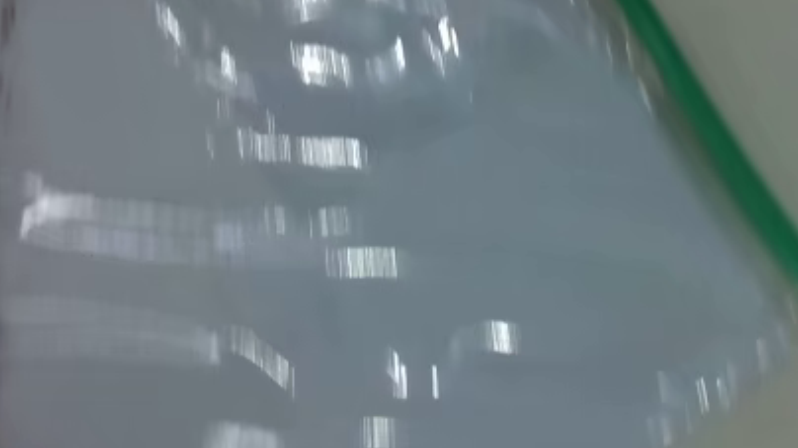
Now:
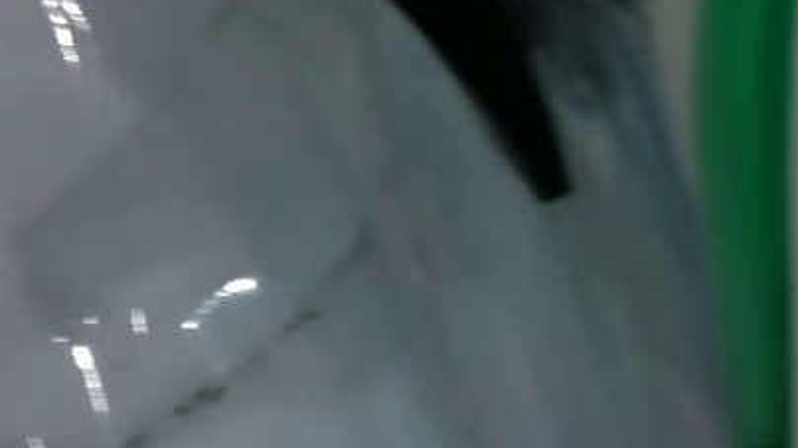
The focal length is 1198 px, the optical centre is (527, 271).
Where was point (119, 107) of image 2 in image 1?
out of view
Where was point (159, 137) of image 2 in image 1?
out of view
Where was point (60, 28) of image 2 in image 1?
out of view
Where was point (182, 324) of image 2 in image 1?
out of view
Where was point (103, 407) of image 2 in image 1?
out of view
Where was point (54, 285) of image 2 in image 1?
out of view
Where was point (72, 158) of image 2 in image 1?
out of view
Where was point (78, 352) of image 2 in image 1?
out of view
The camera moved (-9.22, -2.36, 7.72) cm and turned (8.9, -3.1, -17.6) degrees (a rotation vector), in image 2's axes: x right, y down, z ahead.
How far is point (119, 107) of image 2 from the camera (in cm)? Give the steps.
Match in image 1: out of view, so can't triangulate
Depth by eye ≈ 31.3 cm
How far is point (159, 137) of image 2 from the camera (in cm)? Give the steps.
Match in image 1: out of view, so can't triangulate
Depth by eye ≈ 31.1 cm
